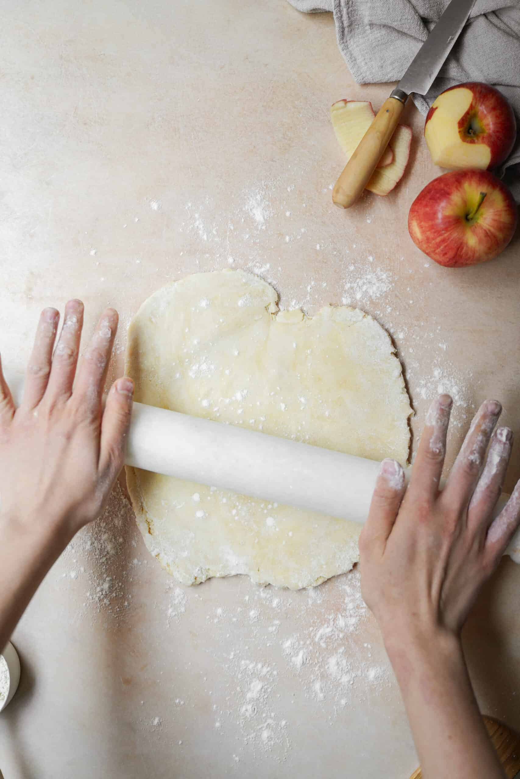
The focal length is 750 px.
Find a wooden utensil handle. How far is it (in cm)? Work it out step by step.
Location: (367, 154)
Endpoints: (338, 206), (397, 99)
Size in pixels = sqrt((397 - 338)^2 + (206 - 99)^2) = 122 px
Actual size ≈ 9.4 cm
Distance = focal length * actual size / size in pixels = 750 * 9.4 / 122 = 57.8 cm
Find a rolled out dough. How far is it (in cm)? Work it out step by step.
Location: (263, 394)
Endpoints: (254, 579), (263, 282)
Size in pixels = sqrt((263 - 254)^2 + (579 - 282)^2) = 297 px
Actual size ≈ 22.8 cm
Distance = focal length * actual size / size in pixels = 750 * 22.8 / 297 = 57.6 cm
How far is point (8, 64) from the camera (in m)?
0.640
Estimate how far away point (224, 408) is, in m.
0.577
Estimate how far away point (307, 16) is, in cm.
62.6
